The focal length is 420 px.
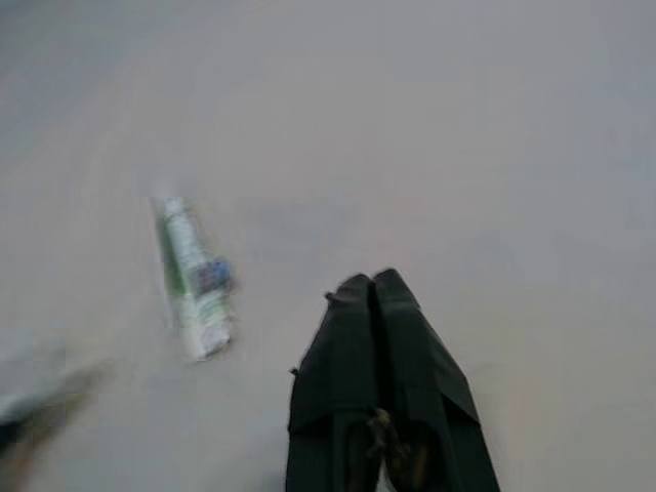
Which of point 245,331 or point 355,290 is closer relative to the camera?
point 355,290

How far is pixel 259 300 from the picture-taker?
222mm

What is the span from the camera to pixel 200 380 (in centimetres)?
20.5

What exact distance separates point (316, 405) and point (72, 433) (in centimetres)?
20.7

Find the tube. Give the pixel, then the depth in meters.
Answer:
[195, 276], 0.242 meters

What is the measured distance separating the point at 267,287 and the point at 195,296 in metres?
0.043

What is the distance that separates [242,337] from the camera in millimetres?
212

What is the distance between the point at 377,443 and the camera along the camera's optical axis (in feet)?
0.210

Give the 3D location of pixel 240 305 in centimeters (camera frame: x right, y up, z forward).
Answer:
(-4.8, -3.5, 22.4)

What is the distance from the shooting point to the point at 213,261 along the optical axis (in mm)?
243

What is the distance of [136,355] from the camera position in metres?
0.225

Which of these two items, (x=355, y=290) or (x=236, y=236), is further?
(x=236, y=236)

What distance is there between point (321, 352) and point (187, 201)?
0.236 m

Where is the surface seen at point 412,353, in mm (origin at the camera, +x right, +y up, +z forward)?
(15, -20, 72)

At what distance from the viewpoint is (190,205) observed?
0.922 feet

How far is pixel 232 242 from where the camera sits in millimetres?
252

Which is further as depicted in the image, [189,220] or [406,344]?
[189,220]

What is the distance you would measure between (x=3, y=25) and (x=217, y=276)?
1022mm
